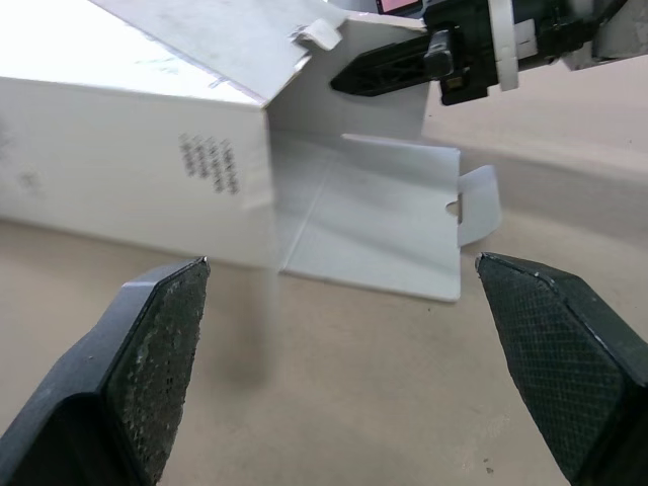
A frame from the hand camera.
Which one's nearer, pixel 575,443 or pixel 276,325?
Answer: pixel 575,443
From the camera's point of view, is pixel 519,36 or pixel 385,426 farther away?
Answer: Pixel 519,36 is the farther one.
How far does the camera sit from pixel 304,271? In cm, please.
Answer: It's roughly 20.2cm from the lens.
Seen from the camera, which is farther off, pixel 410,358 or pixel 332,26?
Answer: Pixel 332,26 is further away.
Estimate the real-world distance between pixel 410,358 and pixel 519,36. In cm, please.
Answer: Estimated: 16.9cm.
